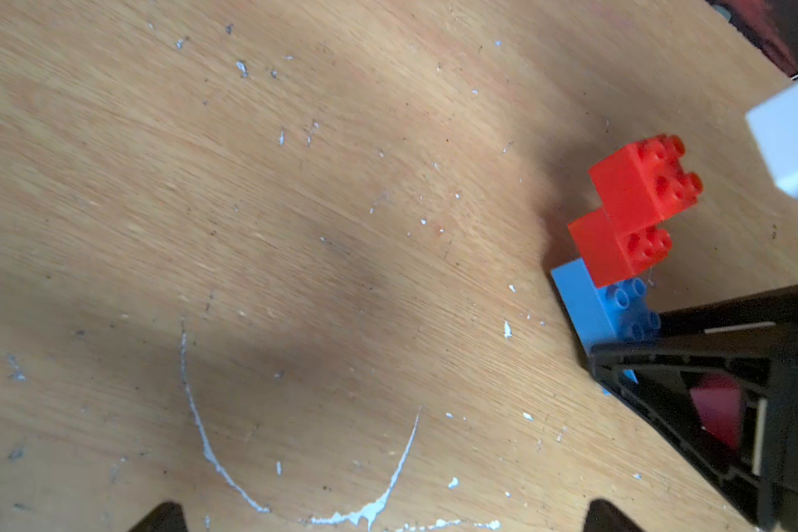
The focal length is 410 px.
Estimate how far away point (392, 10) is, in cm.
21.9
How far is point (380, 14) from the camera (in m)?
0.216
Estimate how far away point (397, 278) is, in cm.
18.5
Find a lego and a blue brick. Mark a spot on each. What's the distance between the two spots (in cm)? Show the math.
Lego: at (647, 189), depth ≈ 16.1 cm
Blue brick: at (610, 316), depth ≈ 19.1 cm
Gap across the image ≈ 4.9 cm
Depth gap = 19.1 − 16.1 = 3.0 cm
Total distance = √(gap across the image² + depth gap²) = √(4.9² + 3.0²) = 5.7 cm
